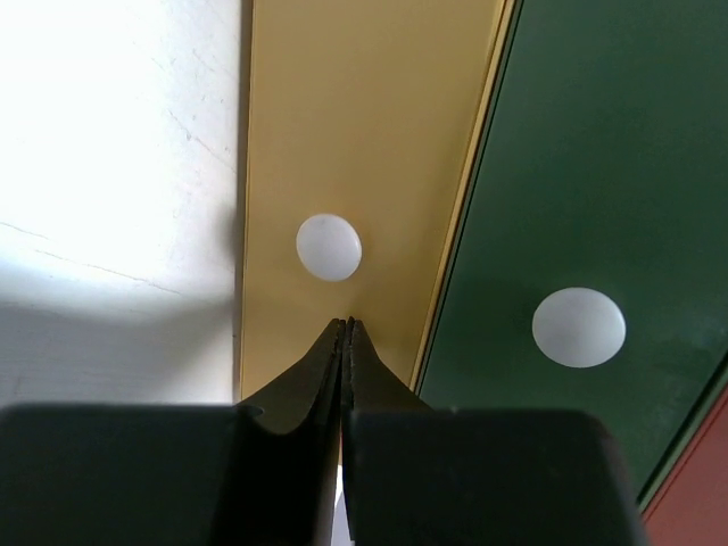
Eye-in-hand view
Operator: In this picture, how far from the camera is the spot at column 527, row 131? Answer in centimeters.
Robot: 10.6 centimetres
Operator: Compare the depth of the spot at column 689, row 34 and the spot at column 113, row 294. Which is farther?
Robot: the spot at column 113, row 294
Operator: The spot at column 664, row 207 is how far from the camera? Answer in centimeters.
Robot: 9.9 centimetres
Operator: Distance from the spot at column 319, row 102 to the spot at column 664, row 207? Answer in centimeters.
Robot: 9.0 centimetres
